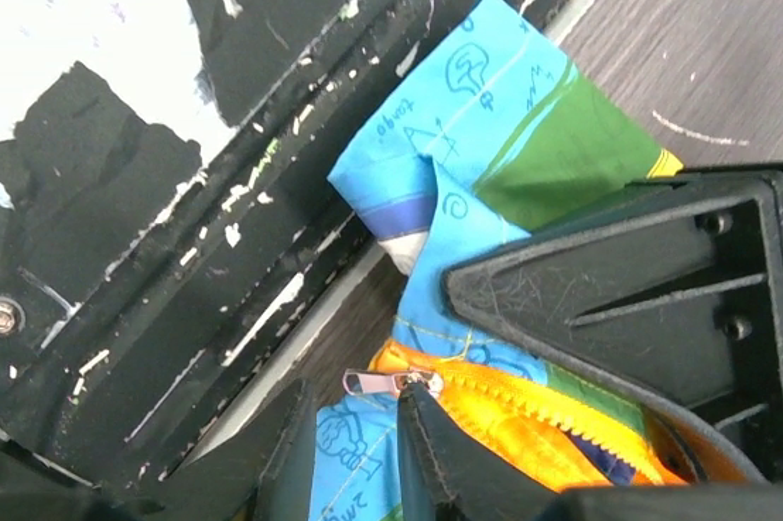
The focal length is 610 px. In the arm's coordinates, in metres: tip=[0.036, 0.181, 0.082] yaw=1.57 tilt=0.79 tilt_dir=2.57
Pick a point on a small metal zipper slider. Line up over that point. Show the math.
Small metal zipper slider: at (362, 381)
Spot straight below the gripper: (252, 326)
Offset right in the image ~ 0.016 m
Offset up in the image ~ -0.008 m
Image right, in the arm's axes = (cos(yaw), sin(yaw)) = (cos(1.57), sin(1.57)) = (0.001, 1.000)
Image up, in the arm's axes = (-sin(yaw), cos(yaw)) = (-1.000, 0.001)
Move = offset right * image right + offset up * image up = 0.016 * (0.001, 1.000) + (-0.008) * (-1.000, 0.001) = (0.008, 0.016) m
Target = tip + move = (0.036, 0.181) + (0.008, 0.016) = (0.044, 0.197) m
Distance to move = sqrt(0.008**2 + 0.016**2) = 0.018 m
Lined up already (within 0.02 m)? 0.018 < 0.02, so yes
